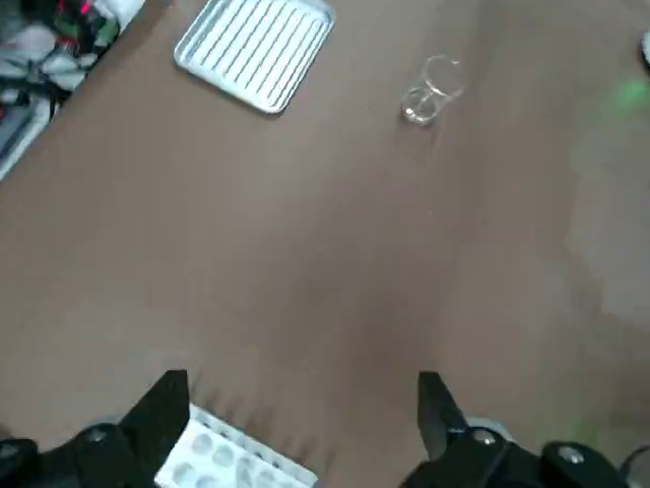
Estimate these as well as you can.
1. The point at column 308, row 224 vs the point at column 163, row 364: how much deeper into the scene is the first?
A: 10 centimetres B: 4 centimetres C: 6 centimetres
A
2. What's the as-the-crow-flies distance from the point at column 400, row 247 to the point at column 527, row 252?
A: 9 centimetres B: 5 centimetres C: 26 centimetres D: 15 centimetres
C
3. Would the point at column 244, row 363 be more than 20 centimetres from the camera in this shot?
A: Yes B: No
A
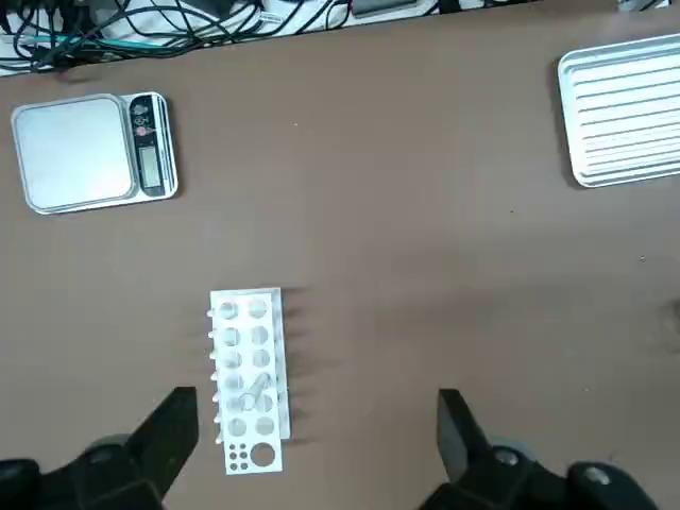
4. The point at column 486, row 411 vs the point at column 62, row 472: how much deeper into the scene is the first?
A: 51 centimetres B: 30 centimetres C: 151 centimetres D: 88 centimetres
A
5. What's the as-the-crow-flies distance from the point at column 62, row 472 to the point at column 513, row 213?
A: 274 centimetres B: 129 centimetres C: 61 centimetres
C
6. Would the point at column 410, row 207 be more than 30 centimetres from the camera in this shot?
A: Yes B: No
A
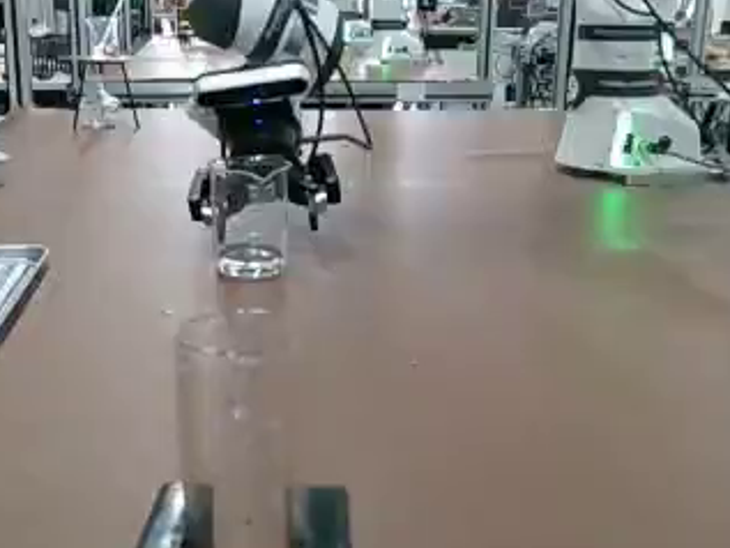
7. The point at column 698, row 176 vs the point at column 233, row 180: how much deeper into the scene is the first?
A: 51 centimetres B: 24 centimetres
A
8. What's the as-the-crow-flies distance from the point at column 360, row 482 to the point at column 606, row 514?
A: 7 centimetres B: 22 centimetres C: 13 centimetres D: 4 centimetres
C
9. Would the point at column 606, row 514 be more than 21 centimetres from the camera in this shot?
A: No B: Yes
B
